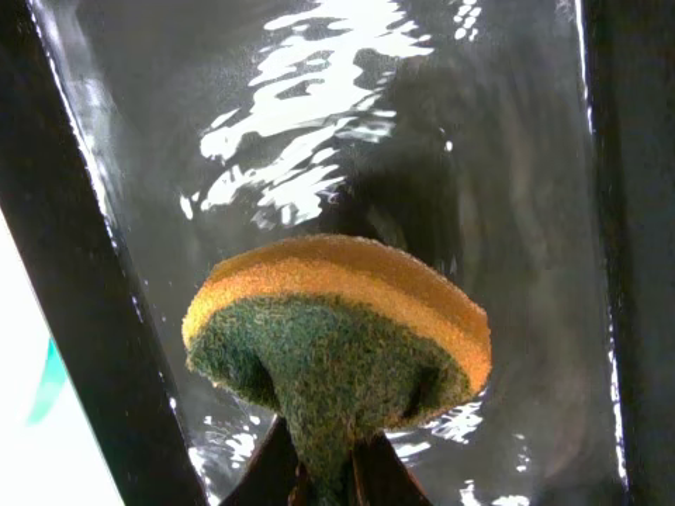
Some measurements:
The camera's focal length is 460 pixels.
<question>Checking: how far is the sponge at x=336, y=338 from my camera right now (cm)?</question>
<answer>About 7.1 cm.</answer>
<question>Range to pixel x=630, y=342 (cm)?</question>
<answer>About 15.9 cm.</answer>
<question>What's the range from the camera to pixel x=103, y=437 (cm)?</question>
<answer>About 15.4 cm.</answer>
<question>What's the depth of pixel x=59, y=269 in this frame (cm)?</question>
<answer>About 14.7 cm.</answer>
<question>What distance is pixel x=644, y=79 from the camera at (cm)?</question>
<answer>About 12.3 cm.</answer>
